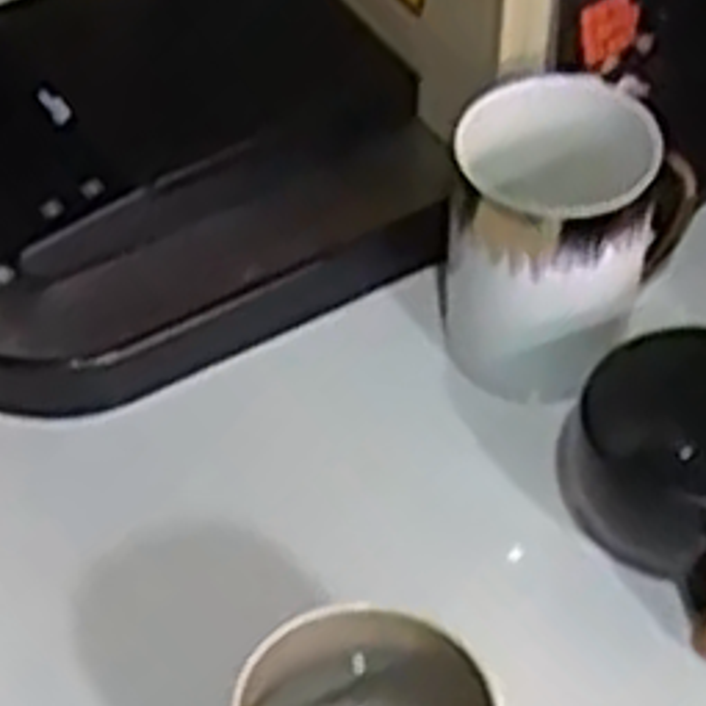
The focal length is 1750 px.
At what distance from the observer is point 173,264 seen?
0.710 m

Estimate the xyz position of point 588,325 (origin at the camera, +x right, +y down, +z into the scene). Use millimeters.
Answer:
(86, -10, 651)

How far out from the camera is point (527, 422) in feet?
2.193

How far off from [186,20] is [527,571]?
258 millimetres

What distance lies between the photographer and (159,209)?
0.691m

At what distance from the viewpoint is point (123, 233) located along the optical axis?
2.257ft

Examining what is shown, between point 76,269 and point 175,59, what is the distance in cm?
9.3

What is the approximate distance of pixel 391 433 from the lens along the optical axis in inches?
26.61

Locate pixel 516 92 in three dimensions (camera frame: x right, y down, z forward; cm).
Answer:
(5.9, -9.4, 64.8)

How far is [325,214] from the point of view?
2.429 ft

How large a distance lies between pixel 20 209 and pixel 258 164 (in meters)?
0.096

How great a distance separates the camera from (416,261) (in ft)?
2.330

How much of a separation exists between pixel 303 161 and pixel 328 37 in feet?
0.181

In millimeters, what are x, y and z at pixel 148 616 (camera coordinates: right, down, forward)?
(-72, 92, 606)

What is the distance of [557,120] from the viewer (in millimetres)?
656

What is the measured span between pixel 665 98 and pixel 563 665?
0.229 meters

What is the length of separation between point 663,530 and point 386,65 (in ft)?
0.734

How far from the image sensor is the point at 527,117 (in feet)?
2.139
